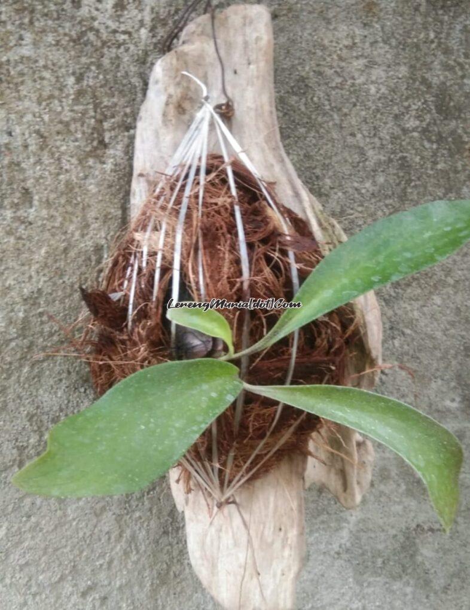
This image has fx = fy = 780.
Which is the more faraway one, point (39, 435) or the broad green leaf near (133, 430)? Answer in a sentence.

Of point (39, 435) and the broad green leaf near (133, 430), the one farther from the camera is point (39, 435).

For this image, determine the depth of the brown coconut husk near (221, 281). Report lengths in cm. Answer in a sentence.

The depth of the brown coconut husk near (221, 281) is 50.6 cm.

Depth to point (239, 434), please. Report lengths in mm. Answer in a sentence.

Seen from the camera, point (239, 434) lies at a depth of 521 mm.

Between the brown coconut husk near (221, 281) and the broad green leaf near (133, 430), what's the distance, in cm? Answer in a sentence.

Taking depth into account, the brown coconut husk near (221, 281) and the broad green leaf near (133, 430) are 11.9 cm apart.

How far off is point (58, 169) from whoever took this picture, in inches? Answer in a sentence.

Point (58, 169) lies at roughly 26.1 in from the camera.

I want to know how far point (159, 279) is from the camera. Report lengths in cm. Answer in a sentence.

Along the camera's viewing axis, point (159, 279) is 52.2 cm out.

